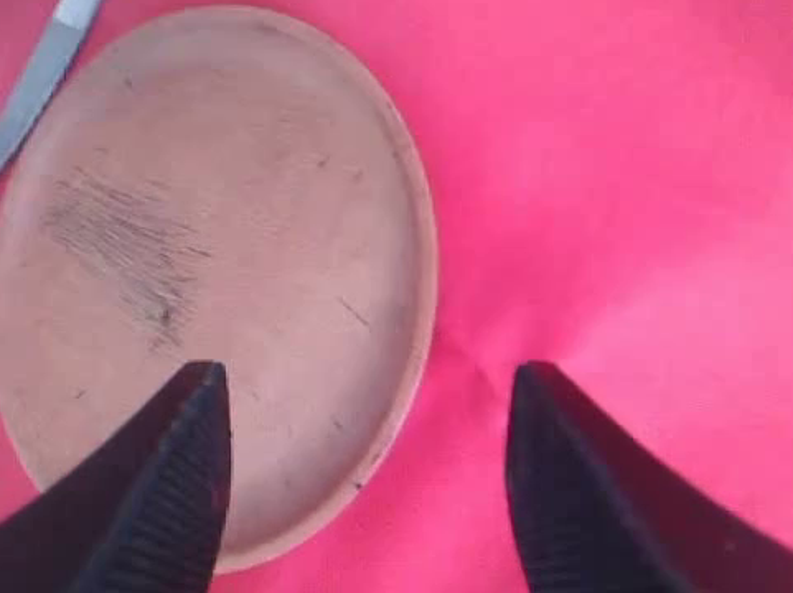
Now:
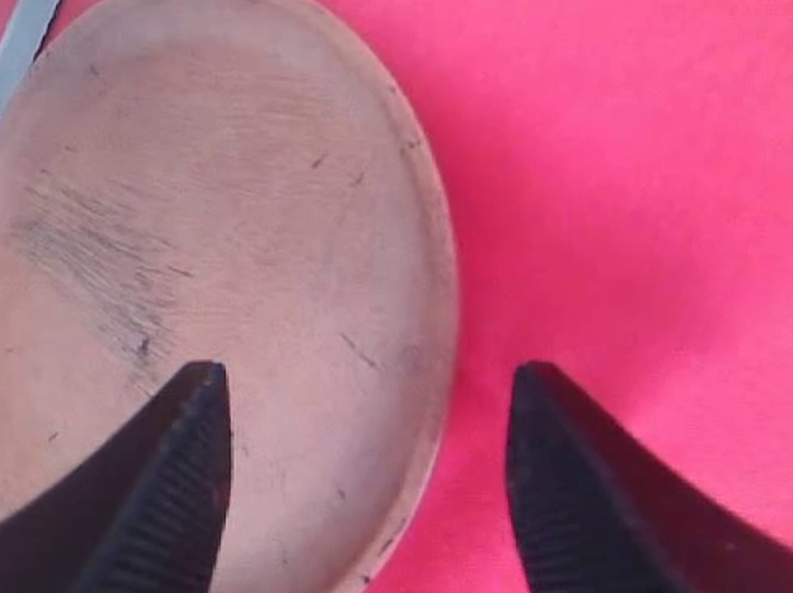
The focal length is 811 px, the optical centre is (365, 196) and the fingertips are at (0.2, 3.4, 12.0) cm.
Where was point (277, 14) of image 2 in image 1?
[292, 42]
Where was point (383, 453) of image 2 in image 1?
[373, 391]
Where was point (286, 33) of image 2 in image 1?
[299, 58]
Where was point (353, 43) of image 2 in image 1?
[356, 68]
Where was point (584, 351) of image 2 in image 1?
[536, 308]
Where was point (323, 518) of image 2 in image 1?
[322, 444]
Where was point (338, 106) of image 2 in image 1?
[342, 117]
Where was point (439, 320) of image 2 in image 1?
[422, 287]
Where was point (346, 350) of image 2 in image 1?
[343, 311]
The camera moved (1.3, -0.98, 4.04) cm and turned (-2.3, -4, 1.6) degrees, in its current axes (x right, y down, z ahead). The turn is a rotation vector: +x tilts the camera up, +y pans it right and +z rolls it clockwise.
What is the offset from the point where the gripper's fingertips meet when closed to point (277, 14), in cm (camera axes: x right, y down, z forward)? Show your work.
Match in image 1: (292, 42)
Lens distortion: small
Corrected for the turn = (292, 42) rotated by (2.3, 4, -1.6) degrees = (344, 10)
Parallax in x = 344 - 277 = 67 px
Pixels from centre = 344 - 365 = -21 px
Depth = (focal length * move right - pixels from centre * move ahead) / parallax = (811 * 1.3 - (-21) * 4.04) / 67 = (1054.3 - (-84.84)) / 67 = 1139.14 / 67 = 17.0 cm
Right of the camera = (x - centre x) * depth / focal length = (277 - 365) * 17.0 / 811 = -1.8 cm
Down from the camera = (y - centre y) * depth / focal length = (14 - 196) * 17.0 / 811 = -3.8 cm
Offset = (right, down, depth) - fingertips = (-1.8, -3.8, 17.0) - (0.2, 3.4, 12.0) = (-2.0, -7.2, 5.0) cm
Between the fingers? no
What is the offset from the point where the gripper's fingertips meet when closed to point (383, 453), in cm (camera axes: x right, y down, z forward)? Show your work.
Match in image 1: (373, 391)
Lens distortion: small
Corrected for the turn = (373, 391) rotated by (2.3, 4, -1.6) degrees = (434, 356)
Parallax in y = 356 - 453 = -97 px
Pixels from centre = 356 - 196 = 160 px
Depth = (focal length * move down - pixels from centre * move ahead) / parallax = (811 * (-0.98) - 160 * 4.04) / (-97) = (-794.78 - 646.4) / (-97) = -1441.18 / (-97) = 14.9 cm
Right of the camera = (x - centre x) * depth / focal length = (383 - 365) * 14.9 / 811 = 0.3 cm
Down from the camera = (y - centre y) * depth / focal length = (453 - 196) * 14.9 / 811 = 4.7 cm
Offset = (right, down, depth) - fingertips = (0.3, 4.7, 14.9) - (0.2, 3.4, 12.0) = (0.1, 1.3, 2.9) cm
Between the fingers? no
